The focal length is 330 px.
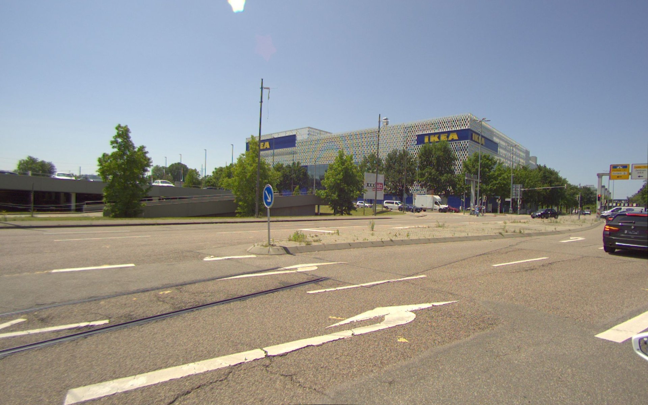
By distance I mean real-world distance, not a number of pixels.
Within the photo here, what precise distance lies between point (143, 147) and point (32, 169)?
49.0 feet

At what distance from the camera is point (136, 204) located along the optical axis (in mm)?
26176

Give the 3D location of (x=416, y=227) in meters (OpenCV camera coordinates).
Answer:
(4.29, 1.06, 15.77)

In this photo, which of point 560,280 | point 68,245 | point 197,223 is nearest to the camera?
point 560,280

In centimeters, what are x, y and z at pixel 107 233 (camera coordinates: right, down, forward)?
(-829, 105, 1256)

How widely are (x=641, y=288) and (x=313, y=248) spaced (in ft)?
23.4

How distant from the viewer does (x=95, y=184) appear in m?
35.2

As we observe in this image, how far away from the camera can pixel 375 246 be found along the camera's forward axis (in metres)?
10.4

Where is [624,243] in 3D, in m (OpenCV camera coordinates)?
(9.90, 1.24, 11.02)

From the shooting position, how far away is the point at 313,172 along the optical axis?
73.0 m

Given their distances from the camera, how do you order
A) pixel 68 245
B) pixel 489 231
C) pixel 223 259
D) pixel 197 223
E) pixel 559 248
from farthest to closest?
1. pixel 197 223
2. pixel 489 231
3. pixel 559 248
4. pixel 68 245
5. pixel 223 259

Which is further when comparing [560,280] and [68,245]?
[68,245]

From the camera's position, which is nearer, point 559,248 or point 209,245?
point 209,245

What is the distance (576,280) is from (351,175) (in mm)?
36477

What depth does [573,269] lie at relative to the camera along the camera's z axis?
7.80m

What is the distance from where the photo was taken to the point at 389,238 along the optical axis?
12.1m

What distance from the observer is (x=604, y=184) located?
4186 centimetres

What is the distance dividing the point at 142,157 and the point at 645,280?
2889cm

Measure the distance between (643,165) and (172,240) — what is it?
5163 cm

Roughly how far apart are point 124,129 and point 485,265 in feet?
84.5

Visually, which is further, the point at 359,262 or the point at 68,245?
the point at 68,245

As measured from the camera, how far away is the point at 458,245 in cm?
1150

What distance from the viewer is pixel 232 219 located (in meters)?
23.8
